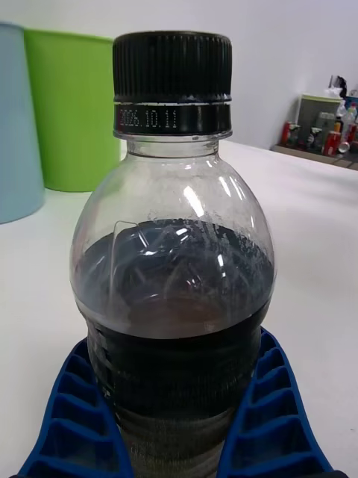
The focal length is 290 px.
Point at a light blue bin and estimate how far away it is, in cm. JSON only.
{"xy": [22, 184], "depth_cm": 38.4}
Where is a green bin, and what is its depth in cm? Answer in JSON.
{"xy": [72, 88], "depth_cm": 40.9}
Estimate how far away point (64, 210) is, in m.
0.429
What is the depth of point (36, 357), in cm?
21.7
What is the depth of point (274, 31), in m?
1.039
